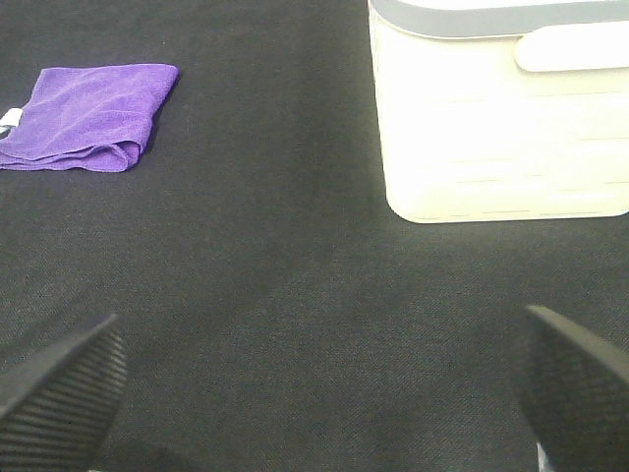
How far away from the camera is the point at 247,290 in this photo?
39.7 cm

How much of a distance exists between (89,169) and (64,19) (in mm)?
350

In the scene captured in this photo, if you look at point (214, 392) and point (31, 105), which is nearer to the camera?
point (214, 392)

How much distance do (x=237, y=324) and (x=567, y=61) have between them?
280 millimetres

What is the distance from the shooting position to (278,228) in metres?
0.436

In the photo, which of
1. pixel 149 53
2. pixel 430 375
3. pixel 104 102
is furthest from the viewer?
pixel 149 53

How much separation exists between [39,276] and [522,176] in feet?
1.310

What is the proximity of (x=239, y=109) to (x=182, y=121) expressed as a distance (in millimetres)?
64

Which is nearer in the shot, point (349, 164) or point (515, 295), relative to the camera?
point (515, 295)

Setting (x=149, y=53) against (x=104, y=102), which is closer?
(x=104, y=102)

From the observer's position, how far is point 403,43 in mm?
283

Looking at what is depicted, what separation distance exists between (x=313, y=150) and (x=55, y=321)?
0.896 feet

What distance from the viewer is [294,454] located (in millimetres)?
316

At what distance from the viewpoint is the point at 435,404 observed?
0.329m

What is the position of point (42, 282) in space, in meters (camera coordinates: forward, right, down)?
(0.418, -0.229, 0.054)

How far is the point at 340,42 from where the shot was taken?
2.049 ft

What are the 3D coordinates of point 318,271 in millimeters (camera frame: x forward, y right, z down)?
(403, 3, 43)

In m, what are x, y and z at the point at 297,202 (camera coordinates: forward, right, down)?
(0.454, -0.016, -0.016)

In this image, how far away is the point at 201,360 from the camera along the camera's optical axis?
0.362 m

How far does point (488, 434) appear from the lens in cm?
31.4

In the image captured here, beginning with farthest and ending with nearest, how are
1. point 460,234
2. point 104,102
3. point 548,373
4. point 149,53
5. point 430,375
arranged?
1. point 149,53
2. point 104,102
3. point 460,234
4. point 430,375
5. point 548,373

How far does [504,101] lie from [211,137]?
1.031 ft

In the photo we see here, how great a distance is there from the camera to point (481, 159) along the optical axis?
35.1 cm
